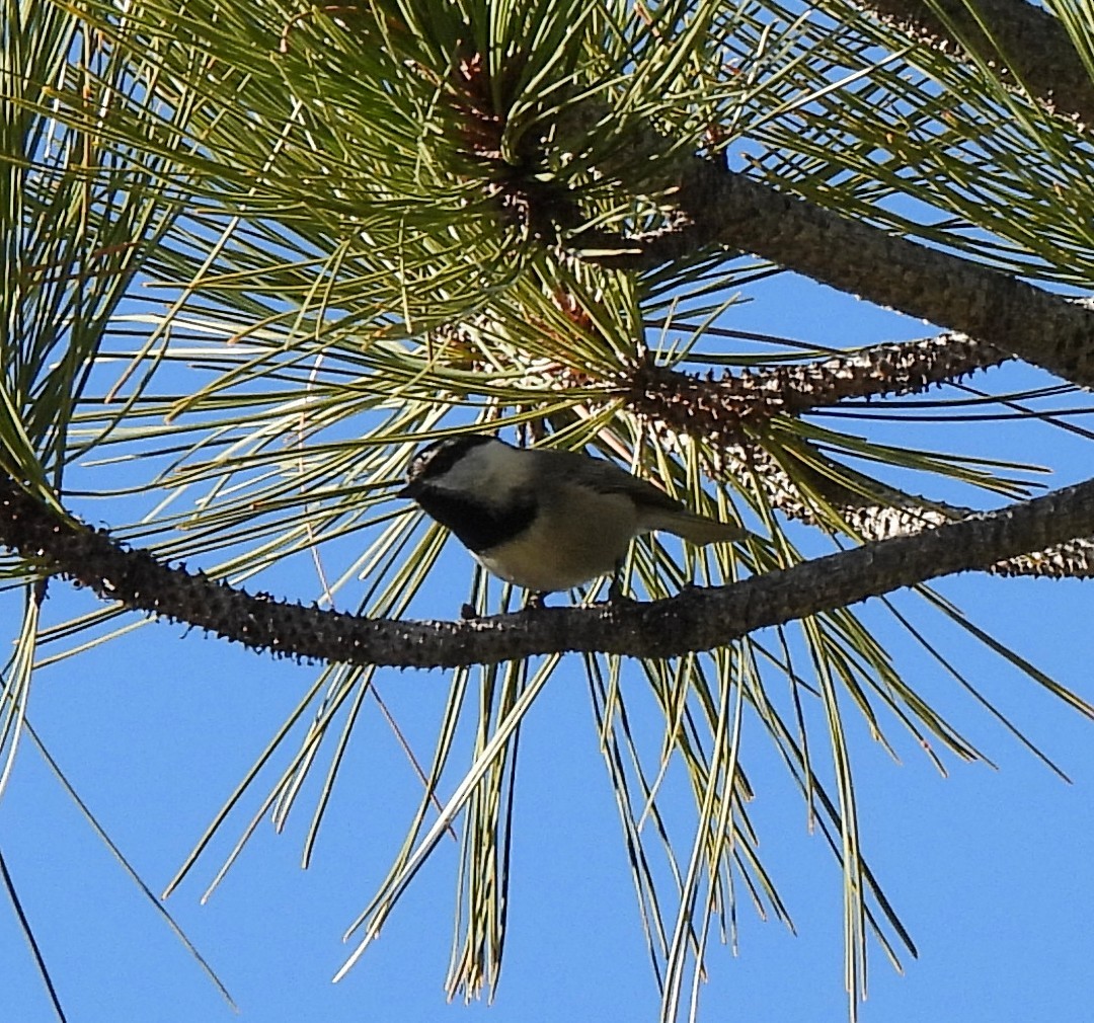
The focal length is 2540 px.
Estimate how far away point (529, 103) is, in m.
0.636
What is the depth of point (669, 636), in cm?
69.4
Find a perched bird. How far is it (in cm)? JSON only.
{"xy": [546, 508], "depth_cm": 85.7}
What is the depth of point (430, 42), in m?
0.635
